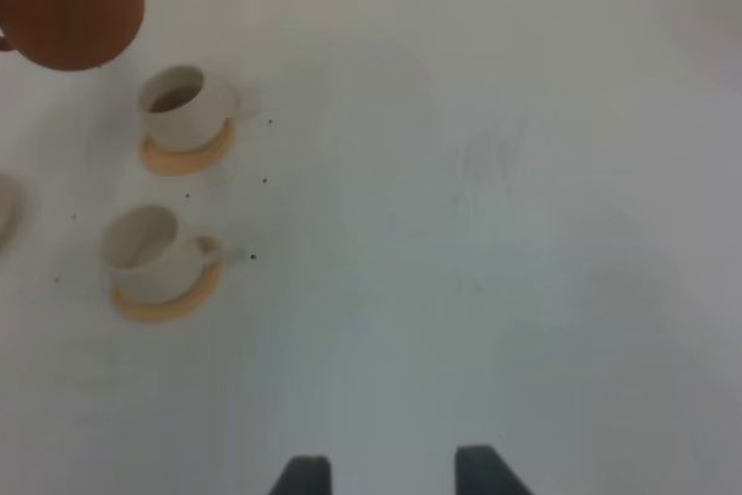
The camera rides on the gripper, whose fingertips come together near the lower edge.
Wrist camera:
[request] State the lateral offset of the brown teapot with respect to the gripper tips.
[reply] 17.9cm left.
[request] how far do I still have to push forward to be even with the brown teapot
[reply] 38.4cm.
